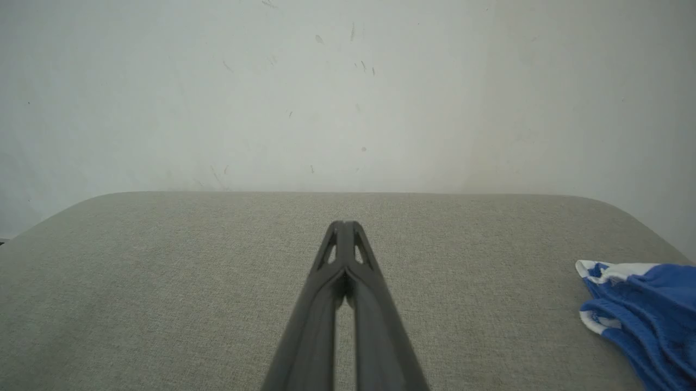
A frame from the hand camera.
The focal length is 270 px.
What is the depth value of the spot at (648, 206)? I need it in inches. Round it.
Around 21 inches.
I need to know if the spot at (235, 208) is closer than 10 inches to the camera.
no
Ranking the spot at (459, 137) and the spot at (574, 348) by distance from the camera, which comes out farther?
the spot at (459, 137)
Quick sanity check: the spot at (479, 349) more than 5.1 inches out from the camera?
yes
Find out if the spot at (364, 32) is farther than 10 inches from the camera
yes
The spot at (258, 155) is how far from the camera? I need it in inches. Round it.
The spot at (258, 155) sits about 25 inches away.
